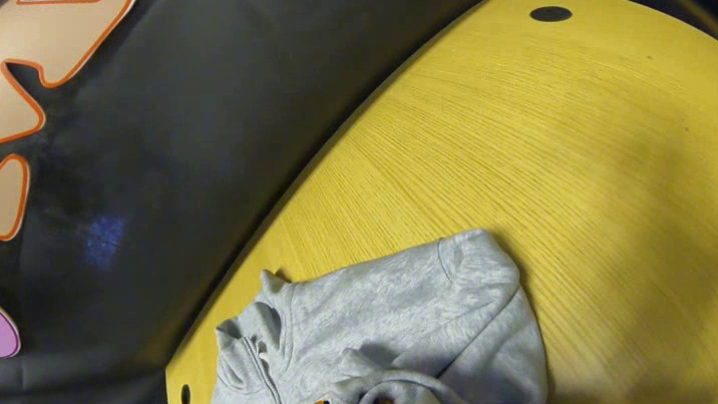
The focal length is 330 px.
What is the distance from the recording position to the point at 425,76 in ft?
1.15

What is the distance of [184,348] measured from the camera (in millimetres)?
469

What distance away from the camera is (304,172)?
42.9cm

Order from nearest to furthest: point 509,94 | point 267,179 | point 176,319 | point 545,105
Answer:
point 545,105 < point 509,94 < point 267,179 < point 176,319

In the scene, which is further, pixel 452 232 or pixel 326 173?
pixel 326 173

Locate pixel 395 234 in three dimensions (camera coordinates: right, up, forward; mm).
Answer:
(31, -30, 268)

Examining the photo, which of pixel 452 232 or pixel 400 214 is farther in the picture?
pixel 400 214

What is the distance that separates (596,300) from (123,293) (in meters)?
0.54

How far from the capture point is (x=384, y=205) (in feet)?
0.96

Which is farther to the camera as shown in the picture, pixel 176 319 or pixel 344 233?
pixel 176 319

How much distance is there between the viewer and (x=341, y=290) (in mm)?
240

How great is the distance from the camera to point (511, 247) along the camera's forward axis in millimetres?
190

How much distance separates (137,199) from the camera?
1.058 feet

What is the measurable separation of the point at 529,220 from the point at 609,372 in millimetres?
119

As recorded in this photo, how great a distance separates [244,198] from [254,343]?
7.76 inches

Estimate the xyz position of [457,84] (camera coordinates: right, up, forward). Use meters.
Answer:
(0.101, 0.144, 0.306)

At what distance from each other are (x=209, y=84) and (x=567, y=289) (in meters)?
0.37

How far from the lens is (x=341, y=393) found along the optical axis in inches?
4.40

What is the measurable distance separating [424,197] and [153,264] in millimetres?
364

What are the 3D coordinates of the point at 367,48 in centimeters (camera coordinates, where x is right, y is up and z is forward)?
(1.1, 20.4, 33.3)

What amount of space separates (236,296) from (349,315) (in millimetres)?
256

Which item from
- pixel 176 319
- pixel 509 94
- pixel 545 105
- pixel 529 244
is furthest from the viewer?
pixel 176 319

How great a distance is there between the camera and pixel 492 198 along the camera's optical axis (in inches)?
8.60
